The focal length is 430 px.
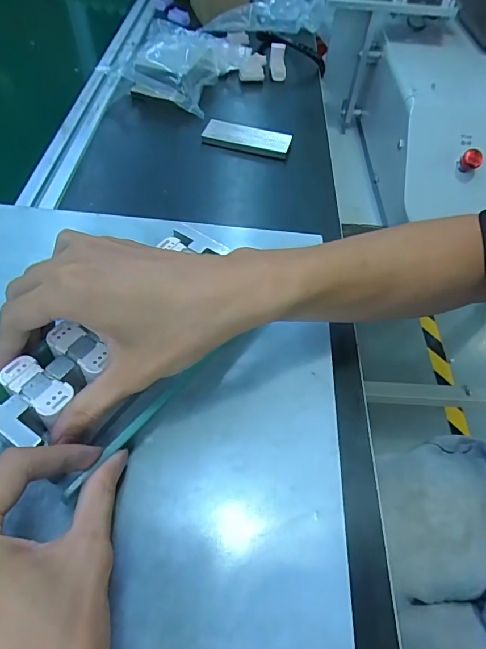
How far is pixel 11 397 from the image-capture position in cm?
23.2

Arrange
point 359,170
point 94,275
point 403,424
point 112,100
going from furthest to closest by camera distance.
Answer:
1. point 403,424
2. point 359,170
3. point 112,100
4. point 94,275

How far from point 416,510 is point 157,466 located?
242 millimetres

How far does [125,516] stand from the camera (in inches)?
9.56

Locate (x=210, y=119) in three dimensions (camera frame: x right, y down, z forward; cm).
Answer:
(-4.2, -26.3, 54.5)

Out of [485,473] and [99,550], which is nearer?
[99,550]

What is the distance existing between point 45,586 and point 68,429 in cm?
8.1

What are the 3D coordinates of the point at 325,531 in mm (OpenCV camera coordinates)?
(48, 120, 247)

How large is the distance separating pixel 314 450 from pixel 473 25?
0.868 meters

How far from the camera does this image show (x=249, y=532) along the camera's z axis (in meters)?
0.244

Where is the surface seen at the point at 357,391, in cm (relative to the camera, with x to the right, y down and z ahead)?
(8.9, 5.2, 33.0)

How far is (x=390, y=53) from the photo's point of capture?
0.631 metres

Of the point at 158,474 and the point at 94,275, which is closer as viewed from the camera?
the point at 94,275

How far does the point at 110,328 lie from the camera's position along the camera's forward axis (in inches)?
8.44

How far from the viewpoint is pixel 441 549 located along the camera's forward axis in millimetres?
360

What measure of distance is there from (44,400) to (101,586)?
0.099 meters

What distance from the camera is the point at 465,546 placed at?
14.47 inches

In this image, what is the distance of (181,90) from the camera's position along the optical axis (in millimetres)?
554

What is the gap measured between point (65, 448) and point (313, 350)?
182 millimetres

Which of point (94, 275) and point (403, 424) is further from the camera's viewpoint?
point (403, 424)

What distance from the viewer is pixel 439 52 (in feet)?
2.113

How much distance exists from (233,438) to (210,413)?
22mm

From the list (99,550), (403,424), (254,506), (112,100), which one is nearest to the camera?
(99,550)
